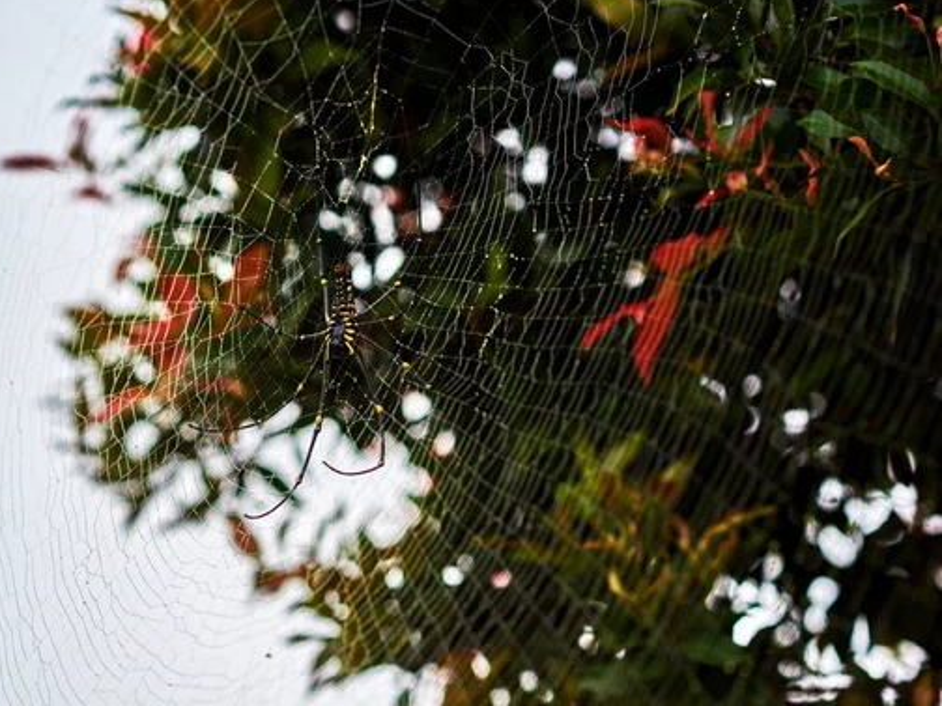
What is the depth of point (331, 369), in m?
0.98
